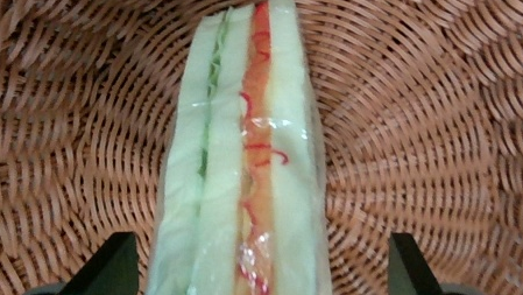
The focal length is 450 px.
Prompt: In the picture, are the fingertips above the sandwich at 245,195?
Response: No.

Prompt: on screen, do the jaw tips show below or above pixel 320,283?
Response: Above.

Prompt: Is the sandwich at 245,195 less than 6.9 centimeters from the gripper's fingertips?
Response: Yes.

